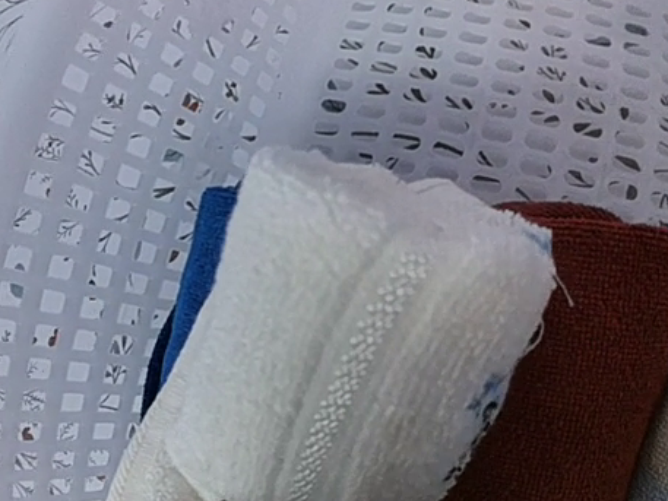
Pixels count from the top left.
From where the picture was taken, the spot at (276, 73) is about 7.2 inches away.
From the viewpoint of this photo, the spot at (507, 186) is 6.3 inches away.
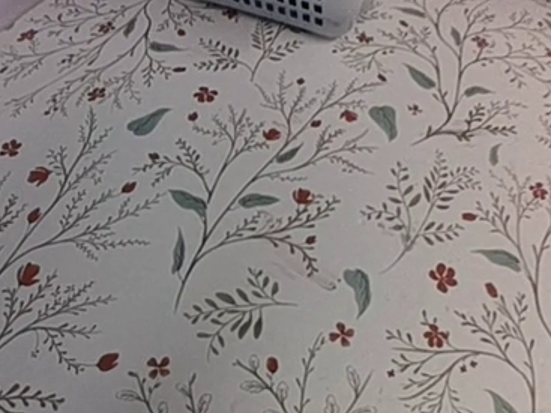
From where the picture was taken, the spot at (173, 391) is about 9.1 inches away.
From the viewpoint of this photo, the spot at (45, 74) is 14.6 inches away.
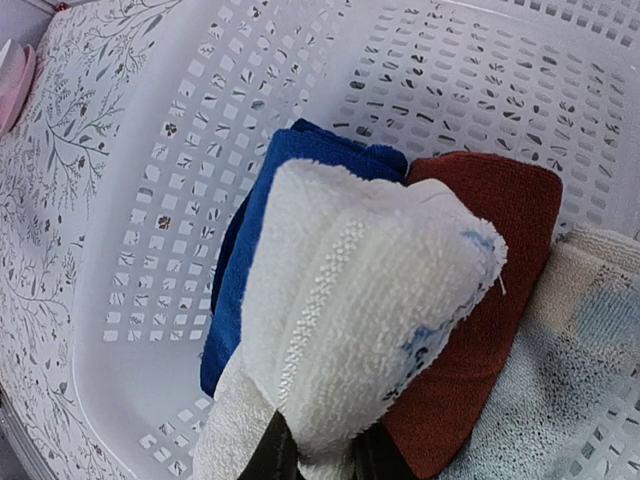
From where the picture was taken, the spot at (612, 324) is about 3.3 inches away.
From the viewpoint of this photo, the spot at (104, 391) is 5.4 inches away.
